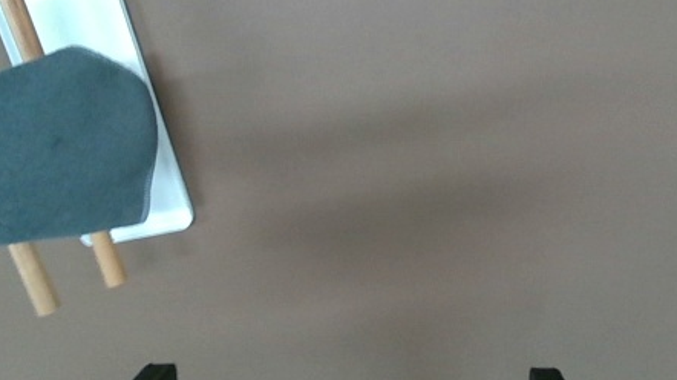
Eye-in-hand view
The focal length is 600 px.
alignment move for the cloth at (46, 144)?
A) left: 0.225m, then up: 0.047m
B) right: 0.225m, then up: 0.047m
C) left: 0.225m, then down: 0.047m
D) right: 0.225m, then down: 0.047m
Answer: A) left: 0.225m, then up: 0.047m
Depth of the cloth at (46, 144) from the viewer?
A) 0.124m
B) 0.400m
C) 0.223m
D) 0.069m
Answer: B) 0.400m
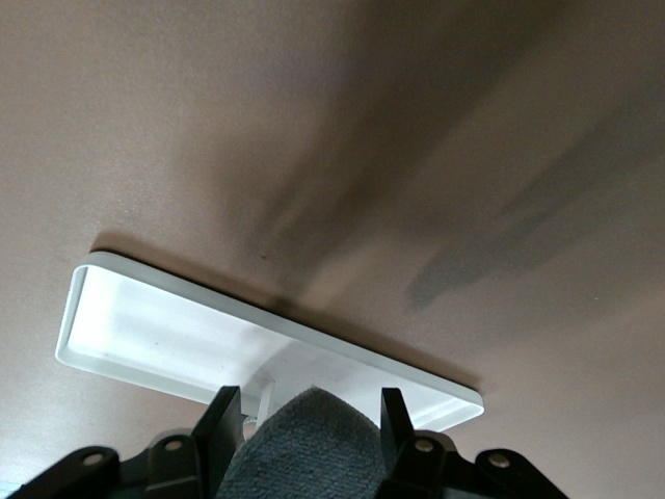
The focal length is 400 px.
alignment move for the small white tray at (157, 333)?
A) left: 0.085m, then up: 0.016m
B) right: 0.085m, then up: 0.016m
Answer: A) left: 0.085m, then up: 0.016m
Depth of the small white tray at (157, 333) from the viewer?
A) 0.213m
B) 0.424m
Answer: A) 0.213m
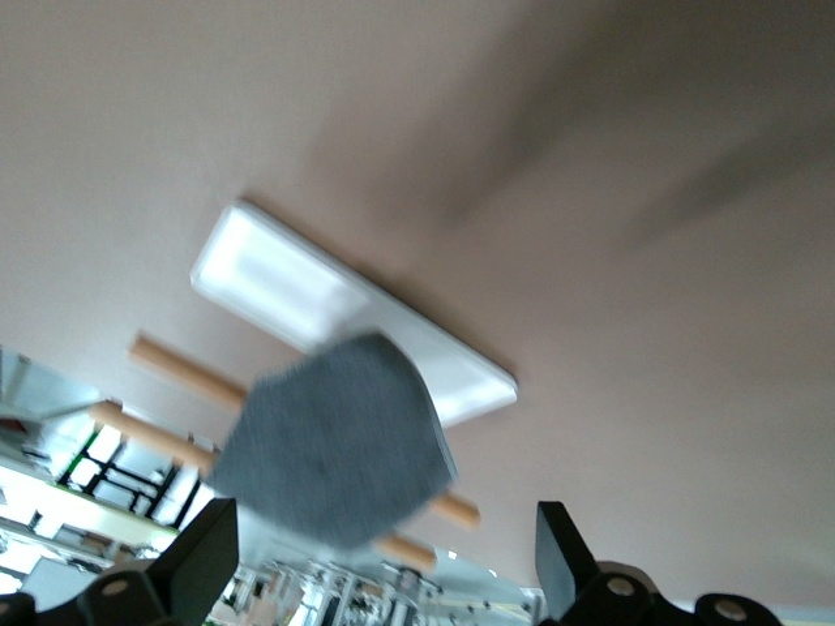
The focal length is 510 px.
alignment move for the small white flat tray at (354, 313)?
A) left: 0.038m, then down: 0.049m
B) right: 0.038m, then down: 0.049m
C) left: 0.038m, then up: 0.049m
D) right: 0.038m, then up: 0.049m
Answer: C) left: 0.038m, then up: 0.049m
Depth of the charcoal grey cloth at (334, 450) from the viewer?
A) 0.149m
B) 0.287m
Answer: B) 0.287m
